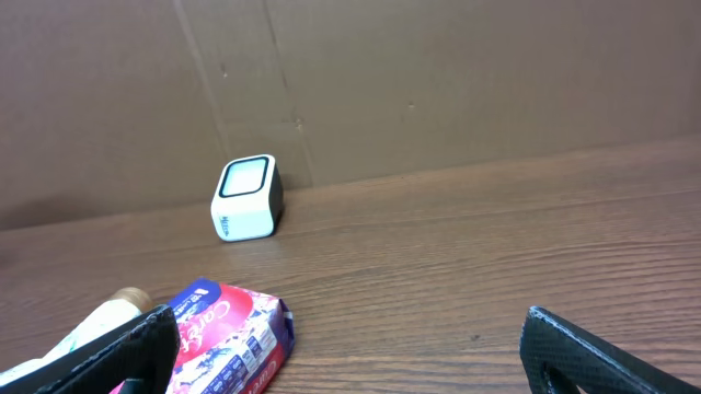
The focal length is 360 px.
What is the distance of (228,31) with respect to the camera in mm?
559

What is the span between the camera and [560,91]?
54.0 cm

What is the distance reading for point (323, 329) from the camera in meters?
0.340

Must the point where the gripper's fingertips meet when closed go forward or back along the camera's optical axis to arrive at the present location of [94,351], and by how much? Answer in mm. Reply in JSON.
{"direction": "back", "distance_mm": 28}

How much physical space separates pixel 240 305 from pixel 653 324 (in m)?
0.331

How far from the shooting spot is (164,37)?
57.5 centimetres

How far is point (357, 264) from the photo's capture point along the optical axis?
0.422 meters

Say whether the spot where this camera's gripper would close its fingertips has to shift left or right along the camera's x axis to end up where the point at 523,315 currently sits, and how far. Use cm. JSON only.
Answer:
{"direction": "right", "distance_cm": 15.3}

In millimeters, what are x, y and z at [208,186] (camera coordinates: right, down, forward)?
(-270, -18, 691)

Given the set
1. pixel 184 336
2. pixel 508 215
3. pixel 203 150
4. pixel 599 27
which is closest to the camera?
pixel 184 336

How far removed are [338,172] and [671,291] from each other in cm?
46.7

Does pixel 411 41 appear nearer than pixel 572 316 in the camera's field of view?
No

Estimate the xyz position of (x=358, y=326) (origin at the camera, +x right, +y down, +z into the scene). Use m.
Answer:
(0.011, 0.123, 0.334)

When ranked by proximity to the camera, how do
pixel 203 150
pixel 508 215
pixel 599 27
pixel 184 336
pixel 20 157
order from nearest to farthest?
pixel 184 336 → pixel 508 215 → pixel 599 27 → pixel 203 150 → pixel 20 157

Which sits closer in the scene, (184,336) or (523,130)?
(184,336)

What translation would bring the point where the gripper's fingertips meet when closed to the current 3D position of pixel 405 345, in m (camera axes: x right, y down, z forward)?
(0.050, 0.094, 0.209)

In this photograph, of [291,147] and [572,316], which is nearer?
[572,316]

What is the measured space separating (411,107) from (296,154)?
0.710 feet

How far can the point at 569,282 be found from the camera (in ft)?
1.080

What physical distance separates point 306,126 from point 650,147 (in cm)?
54.0

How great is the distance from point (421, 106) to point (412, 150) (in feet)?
0.247

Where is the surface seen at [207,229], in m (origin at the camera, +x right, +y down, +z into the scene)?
(-0.232, 0.056, 0.589)

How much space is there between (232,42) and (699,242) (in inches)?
25.21

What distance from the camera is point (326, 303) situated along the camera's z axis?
371mm

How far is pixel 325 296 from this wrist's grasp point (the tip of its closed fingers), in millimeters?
296

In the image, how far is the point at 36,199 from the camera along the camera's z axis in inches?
29.95

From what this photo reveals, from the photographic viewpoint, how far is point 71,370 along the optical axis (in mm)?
61
